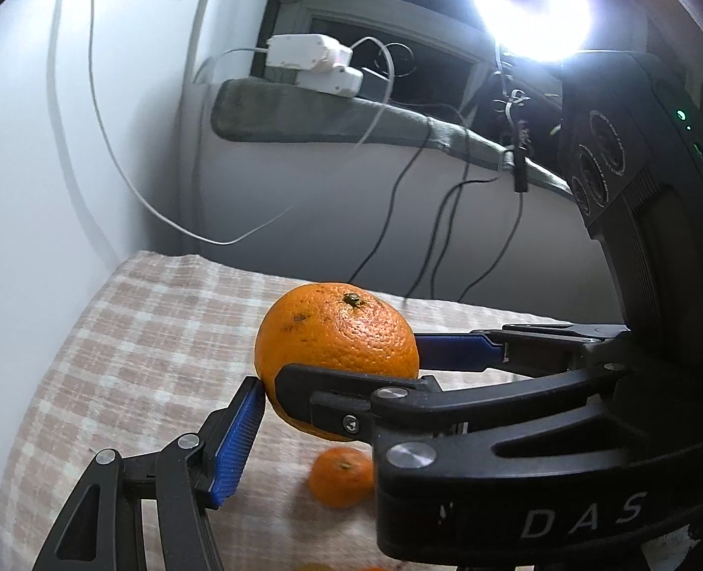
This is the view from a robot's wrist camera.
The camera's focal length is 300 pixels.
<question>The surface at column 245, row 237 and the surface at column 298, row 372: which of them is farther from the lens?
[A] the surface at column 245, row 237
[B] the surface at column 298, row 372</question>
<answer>A</answer>
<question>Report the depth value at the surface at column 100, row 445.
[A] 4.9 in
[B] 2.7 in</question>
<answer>A</answer>
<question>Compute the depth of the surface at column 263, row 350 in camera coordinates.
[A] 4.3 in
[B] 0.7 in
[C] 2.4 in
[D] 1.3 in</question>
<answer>A</answer>
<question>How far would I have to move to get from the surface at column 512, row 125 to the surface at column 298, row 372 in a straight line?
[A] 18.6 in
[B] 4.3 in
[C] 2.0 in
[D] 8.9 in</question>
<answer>A</answer>
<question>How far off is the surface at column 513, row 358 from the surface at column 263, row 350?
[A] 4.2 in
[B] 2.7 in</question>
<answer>A</answer>
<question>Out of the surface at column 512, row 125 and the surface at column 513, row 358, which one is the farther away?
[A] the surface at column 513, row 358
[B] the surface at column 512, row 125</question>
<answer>B</answer>
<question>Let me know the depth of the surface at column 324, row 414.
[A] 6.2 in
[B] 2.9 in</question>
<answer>B</answer>
